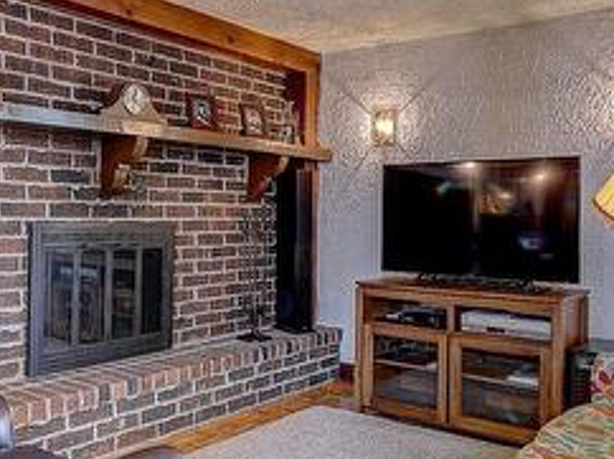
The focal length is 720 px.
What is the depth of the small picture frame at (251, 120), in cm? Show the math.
Edge pixels: (252, 99), (252, 136)
Physical size ≈ 23.1 cm
Size in the image = 136 − 99 = 37 px
Distance = focal length × physical size ÷ size in the image = 720 × 23.1 ÷ 37 = 449.5 cm
